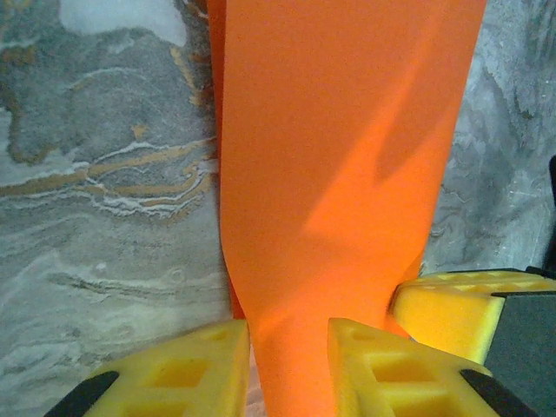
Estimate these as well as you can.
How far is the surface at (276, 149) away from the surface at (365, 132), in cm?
3.3 centimetres
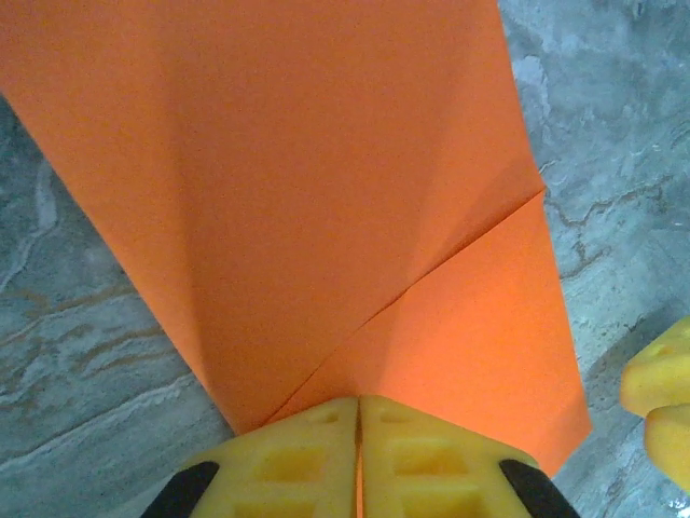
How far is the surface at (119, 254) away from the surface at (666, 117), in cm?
17.8 centimetres
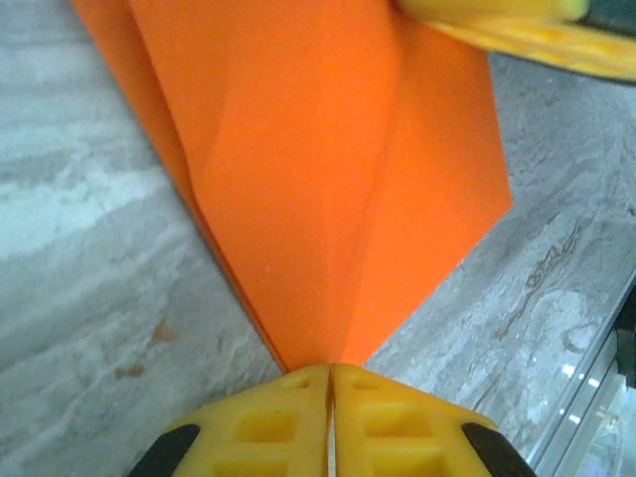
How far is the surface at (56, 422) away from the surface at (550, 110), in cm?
17.0 centimetres
